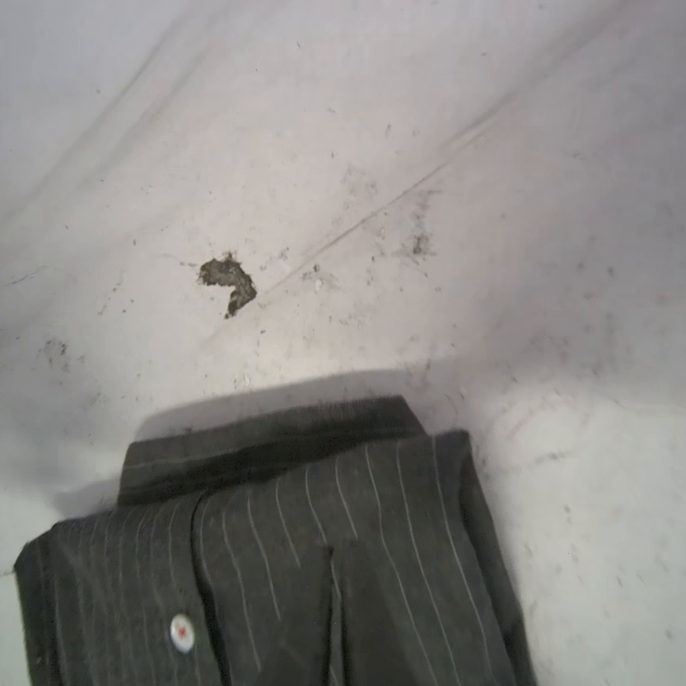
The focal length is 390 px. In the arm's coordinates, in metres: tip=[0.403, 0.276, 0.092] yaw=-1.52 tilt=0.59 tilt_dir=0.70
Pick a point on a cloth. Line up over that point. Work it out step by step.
Cloth: at (254, 496)
Where the gripper would land: (374, 497)
Gap right in the image: about -0.046 m
Gap up in the image: about -0.006 m
Image right, in the arm's axes = (cos(yaw), sin(yaw)) = (cos(-1.52), sin(-1.52)) = (0.051, -0.999)
Image up, in the arm's axes = (-sin(yaw), cos(yaw)) = (0.999, 0.051)
Move = gap right * image right + gap up * image up = -0.046 * (0.051, -0.999) + (-0.006) * (0.999, 0.051) = (-0.008, 0.046) m
Goal = tip + move = (0.403, 0.276) + (-0.008, 0.046) = (0.395, 0.322) m
Distance to move = sqrt((-0.008)^2 + 0.046^2) = 0.047 m
Lined up before moving (within 0.02 m)? 0.047 >= 0.02, so no
